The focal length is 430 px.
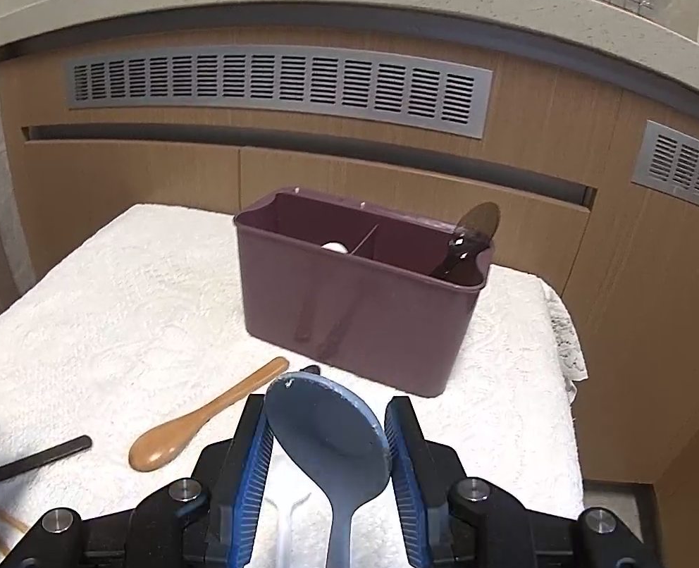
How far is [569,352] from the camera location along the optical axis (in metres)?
0.498

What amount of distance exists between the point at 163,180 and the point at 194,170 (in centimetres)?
5.8

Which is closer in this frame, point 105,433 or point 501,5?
point 105,433

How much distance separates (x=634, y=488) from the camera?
759 mm

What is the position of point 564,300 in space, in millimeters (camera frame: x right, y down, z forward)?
(287, 21, 529)

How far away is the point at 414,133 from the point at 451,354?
0.907 ft

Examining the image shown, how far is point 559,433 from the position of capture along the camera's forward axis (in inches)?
11.80

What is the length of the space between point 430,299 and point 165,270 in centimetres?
29.6

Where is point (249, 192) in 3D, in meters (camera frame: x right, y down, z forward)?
(-0.131, -0.121, 0.552)

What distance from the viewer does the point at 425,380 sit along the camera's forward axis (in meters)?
0.318

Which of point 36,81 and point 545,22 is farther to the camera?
point 36,81

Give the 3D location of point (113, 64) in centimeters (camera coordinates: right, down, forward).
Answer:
(-32.6, -31.1, 48.4)

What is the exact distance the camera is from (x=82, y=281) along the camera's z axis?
40.4 cm

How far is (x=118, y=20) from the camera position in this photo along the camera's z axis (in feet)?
1.472

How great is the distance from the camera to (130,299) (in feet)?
1.282

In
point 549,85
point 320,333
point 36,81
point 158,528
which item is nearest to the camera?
point 158,528

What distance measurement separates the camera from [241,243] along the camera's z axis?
12.61 inches

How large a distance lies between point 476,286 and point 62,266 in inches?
17.41

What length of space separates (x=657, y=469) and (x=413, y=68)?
85.9cm

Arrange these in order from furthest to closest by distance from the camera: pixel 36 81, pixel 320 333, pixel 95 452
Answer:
pixel 36 81, pixel 320 333, pixel 95 452

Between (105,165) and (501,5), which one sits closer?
(501,5)

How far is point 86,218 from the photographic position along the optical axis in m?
0.635

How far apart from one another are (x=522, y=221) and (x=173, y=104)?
1.533 ft
